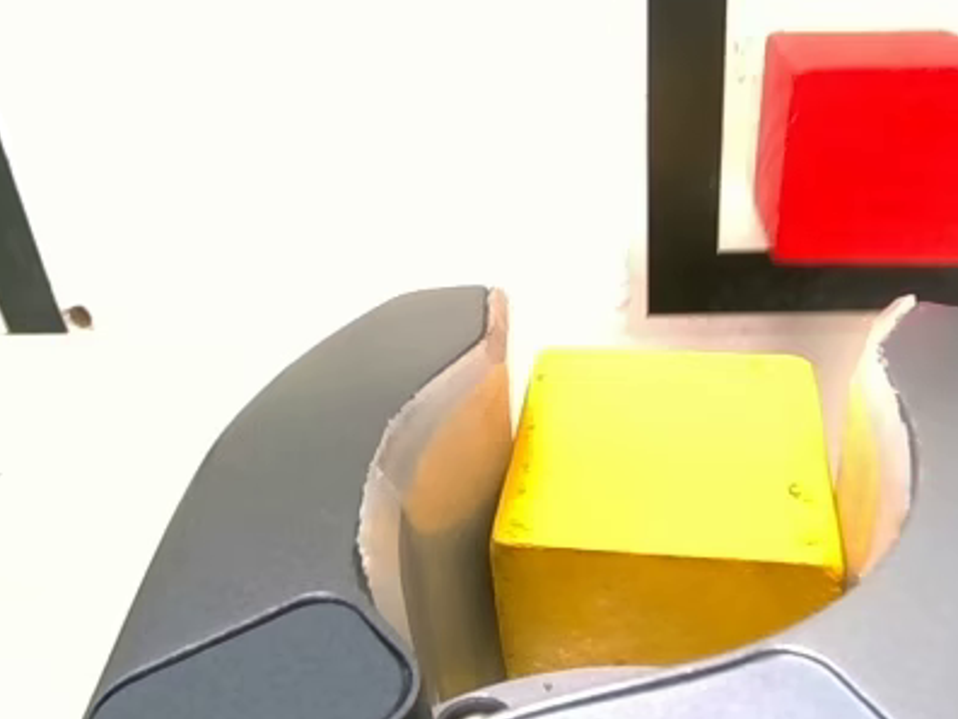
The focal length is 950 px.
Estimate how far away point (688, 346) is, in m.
0.26
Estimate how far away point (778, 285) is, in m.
0.24
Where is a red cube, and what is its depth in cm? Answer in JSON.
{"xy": [881, 124], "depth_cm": 18.3}
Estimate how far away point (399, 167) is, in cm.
24.1
